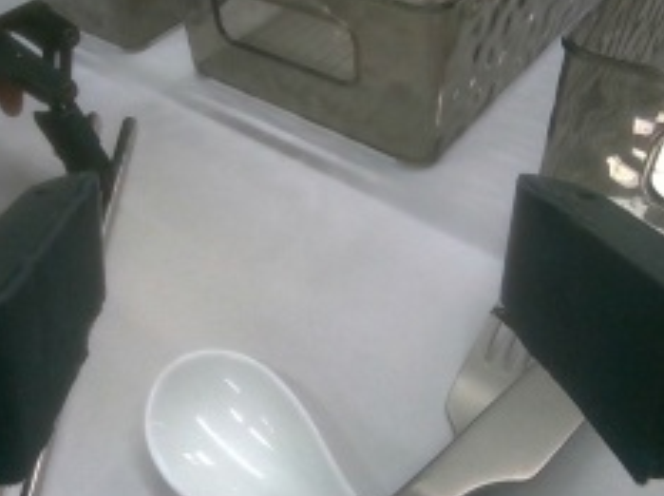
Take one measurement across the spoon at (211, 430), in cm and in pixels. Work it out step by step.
Physical size ≈ 5.1 cm
Edges: (146, 430), (317, 430)
Apparent size = 317 - 146 = 171 px
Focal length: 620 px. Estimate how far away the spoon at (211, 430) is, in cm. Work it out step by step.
Distance from the camera = focal length × physical size / apparent size = 620 × 5.1 / 171 = 18.5 cm
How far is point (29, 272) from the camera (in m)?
0.071
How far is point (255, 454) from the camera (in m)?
0.185
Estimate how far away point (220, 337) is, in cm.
21.8
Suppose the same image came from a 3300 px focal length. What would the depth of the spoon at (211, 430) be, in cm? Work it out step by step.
Distance from the camera = focal length × physical size / apparent size = 3300 × 5.1 / 171 = 98.4 cm
